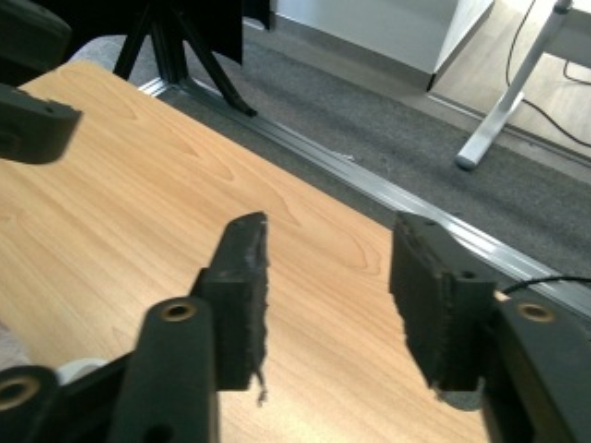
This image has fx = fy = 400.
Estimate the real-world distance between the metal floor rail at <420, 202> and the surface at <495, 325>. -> 3.9 ft
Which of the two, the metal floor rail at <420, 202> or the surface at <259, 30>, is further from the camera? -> The surface at <259, 30> is deeper.
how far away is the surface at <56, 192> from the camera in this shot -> About 1.2 ft from the camera.
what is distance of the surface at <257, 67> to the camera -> 5.1 ft from the camera.
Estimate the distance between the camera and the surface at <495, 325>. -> I'd say 0.2 ft.
